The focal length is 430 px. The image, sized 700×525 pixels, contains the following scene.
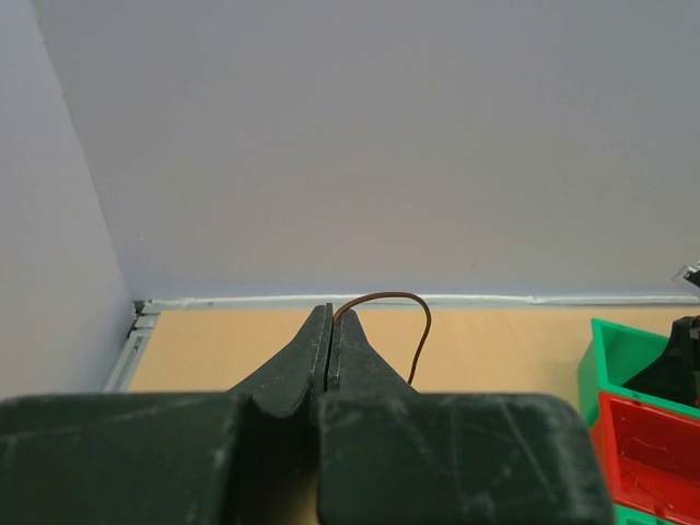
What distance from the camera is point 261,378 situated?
0.085m

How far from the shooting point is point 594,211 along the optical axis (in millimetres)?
607

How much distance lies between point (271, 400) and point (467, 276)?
0.620 meters

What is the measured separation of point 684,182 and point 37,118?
0.794m

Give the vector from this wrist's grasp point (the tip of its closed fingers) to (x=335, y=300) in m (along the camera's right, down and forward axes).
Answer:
(-0.021, 0.032, 0.506)

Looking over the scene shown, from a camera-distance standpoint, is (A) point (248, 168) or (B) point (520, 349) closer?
(A) point (248, 168)

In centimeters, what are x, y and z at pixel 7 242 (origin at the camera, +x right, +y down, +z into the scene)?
(-31.2, -2.4, 38.2)

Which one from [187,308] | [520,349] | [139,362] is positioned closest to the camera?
[139,362]

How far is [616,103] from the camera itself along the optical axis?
51.8 cm

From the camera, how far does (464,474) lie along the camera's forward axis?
1.22 inches

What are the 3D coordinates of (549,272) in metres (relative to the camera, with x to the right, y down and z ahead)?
(0.308, 0.007, 0.668)

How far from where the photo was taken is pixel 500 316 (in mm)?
639

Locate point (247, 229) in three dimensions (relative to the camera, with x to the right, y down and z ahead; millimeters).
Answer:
(-145, -54, 590)

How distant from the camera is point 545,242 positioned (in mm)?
634

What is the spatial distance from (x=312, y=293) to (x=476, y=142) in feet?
1.044

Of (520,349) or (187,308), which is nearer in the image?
(520,349)

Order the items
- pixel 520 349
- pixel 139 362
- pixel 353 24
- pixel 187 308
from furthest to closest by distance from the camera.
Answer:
pixel 187 308, pixel 520 349, pixel 139 362, pixel 353 24

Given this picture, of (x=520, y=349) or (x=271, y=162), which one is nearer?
(x=271, y=162)

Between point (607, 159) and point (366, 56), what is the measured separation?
34.6cm

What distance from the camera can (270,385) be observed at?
0.266 ft

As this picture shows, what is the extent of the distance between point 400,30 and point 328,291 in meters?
0.366

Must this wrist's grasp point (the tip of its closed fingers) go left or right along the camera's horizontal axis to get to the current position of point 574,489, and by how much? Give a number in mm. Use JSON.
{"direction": "right", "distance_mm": 22}

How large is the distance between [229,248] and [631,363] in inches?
21.34

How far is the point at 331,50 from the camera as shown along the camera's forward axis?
0.466 metres

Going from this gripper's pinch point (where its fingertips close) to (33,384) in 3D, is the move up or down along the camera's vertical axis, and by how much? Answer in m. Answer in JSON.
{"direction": "down", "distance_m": 0.098}

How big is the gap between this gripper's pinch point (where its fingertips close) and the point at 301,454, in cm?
9.5

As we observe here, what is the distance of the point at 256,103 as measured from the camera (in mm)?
493
